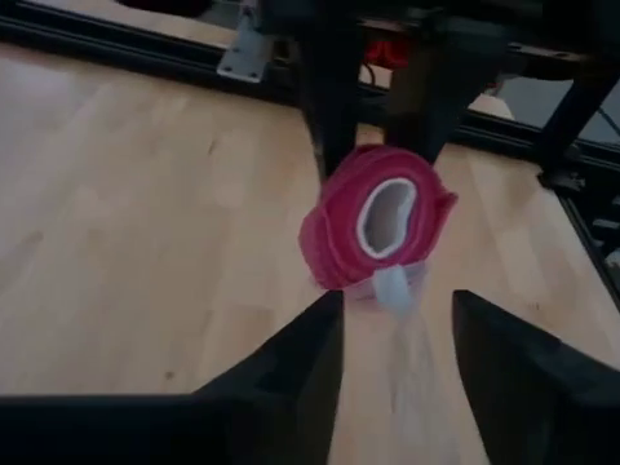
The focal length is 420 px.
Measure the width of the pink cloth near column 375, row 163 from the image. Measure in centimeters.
I'd say 5.0cm.

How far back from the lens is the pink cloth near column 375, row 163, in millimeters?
The depth is 126mm.

